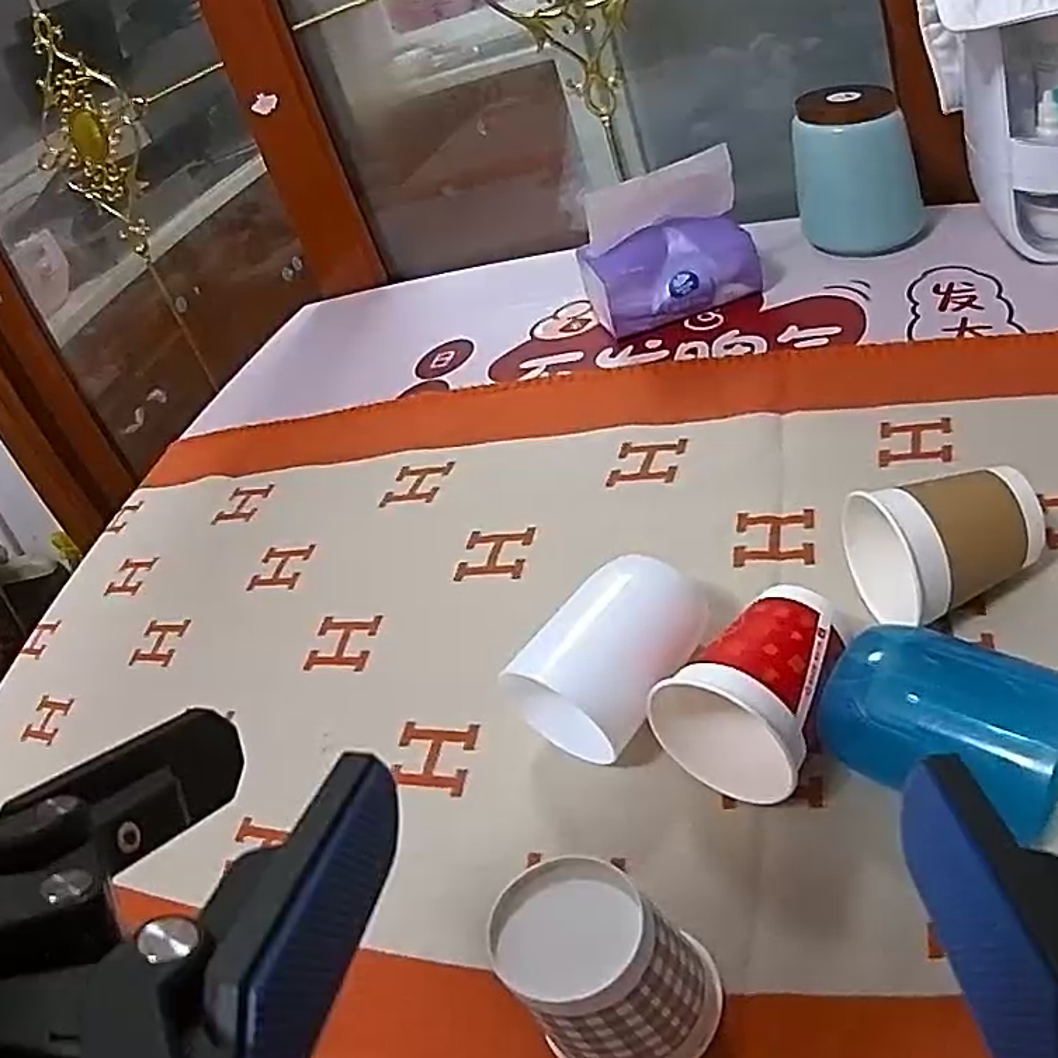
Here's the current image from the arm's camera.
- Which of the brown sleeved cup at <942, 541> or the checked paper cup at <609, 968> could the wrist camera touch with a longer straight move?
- the brown sleeved cup
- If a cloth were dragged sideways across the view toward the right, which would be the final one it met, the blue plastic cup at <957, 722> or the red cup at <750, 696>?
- the blue plastic cup
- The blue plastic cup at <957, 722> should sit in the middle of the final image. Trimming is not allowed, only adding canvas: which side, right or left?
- right
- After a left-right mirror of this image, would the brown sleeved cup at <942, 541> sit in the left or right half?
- left
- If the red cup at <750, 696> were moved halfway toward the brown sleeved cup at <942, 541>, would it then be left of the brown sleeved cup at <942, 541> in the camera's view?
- yes
